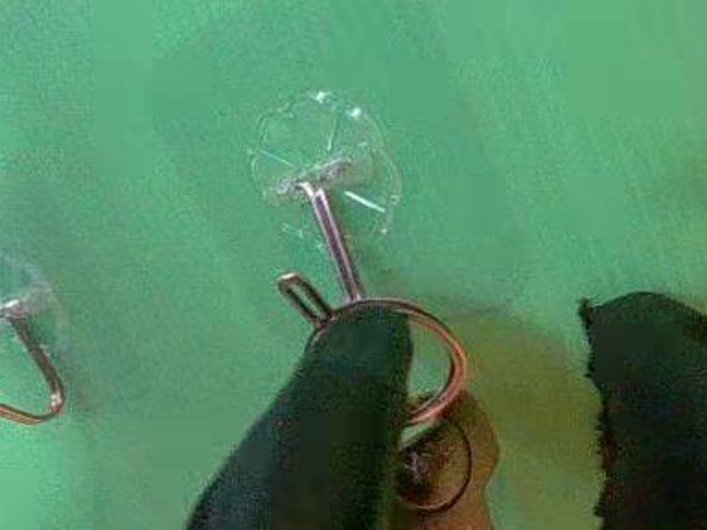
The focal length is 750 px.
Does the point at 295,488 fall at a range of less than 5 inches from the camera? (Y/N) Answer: Y.
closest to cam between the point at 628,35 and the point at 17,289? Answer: The point at 628,35.
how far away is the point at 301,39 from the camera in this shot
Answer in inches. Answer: 4.3 inches.
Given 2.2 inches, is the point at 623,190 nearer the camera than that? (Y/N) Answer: N.
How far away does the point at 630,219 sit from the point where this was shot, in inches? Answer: 3.7 inches.
